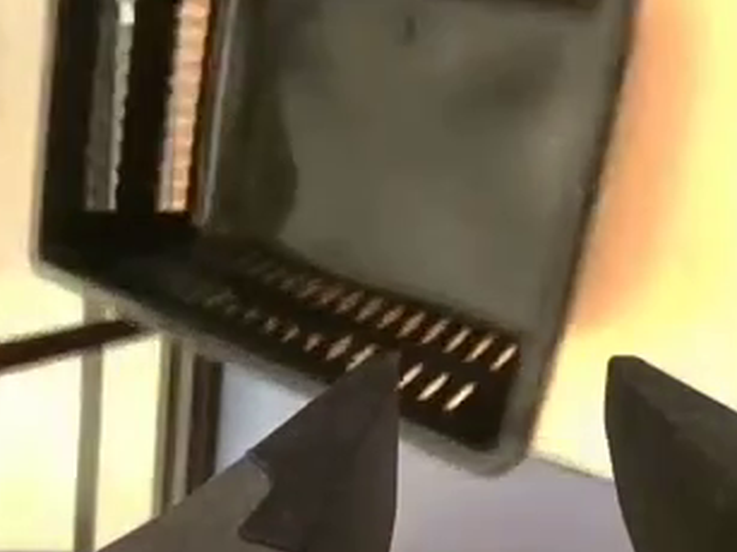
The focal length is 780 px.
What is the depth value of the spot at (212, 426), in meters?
0.328 meters.
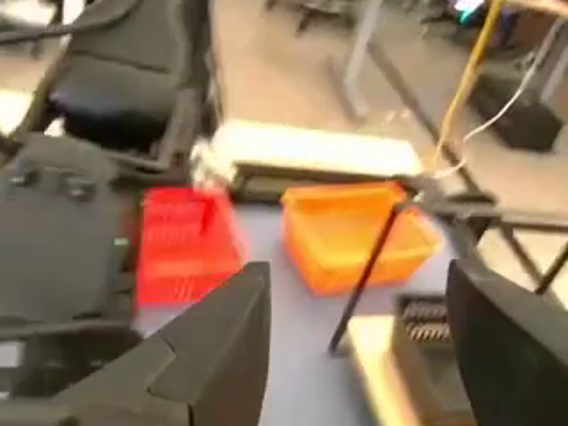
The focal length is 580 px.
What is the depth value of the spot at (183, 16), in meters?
0.342 meters.
